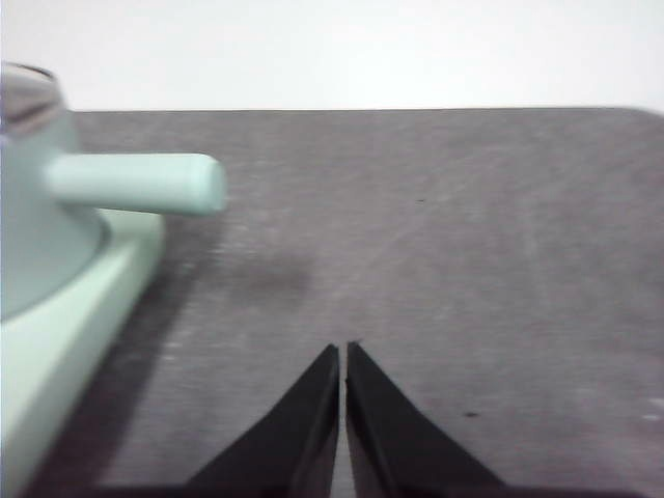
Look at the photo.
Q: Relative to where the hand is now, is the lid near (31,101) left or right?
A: left
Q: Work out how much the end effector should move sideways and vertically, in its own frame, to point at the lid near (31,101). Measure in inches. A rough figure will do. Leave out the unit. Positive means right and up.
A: [-6, 2]
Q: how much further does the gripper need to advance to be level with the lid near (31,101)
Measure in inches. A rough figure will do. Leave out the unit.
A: 5
